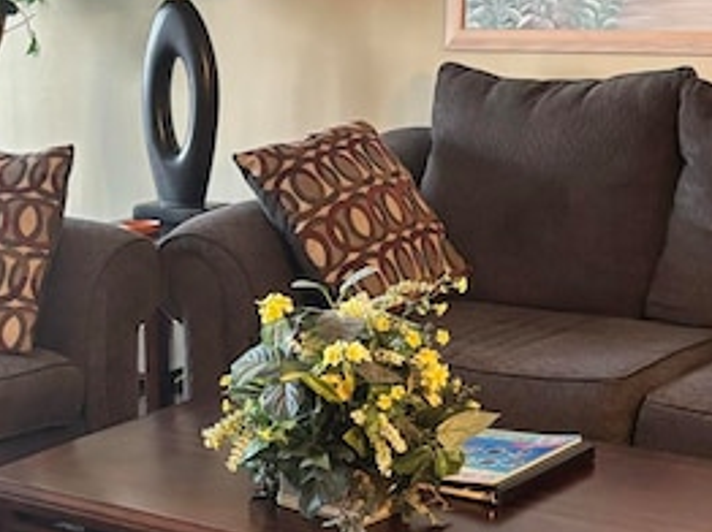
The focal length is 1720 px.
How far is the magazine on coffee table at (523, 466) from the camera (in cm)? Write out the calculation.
Edges: (452, 502), (579, 434)
Real size ≈ 22.0 cm
Size in the image = √((579 - 452)² + (502 - 434)²) = 144 px
Depth = focal length × real size / size in the image = 1720 × 22.0 / 144 = 262.8 cm
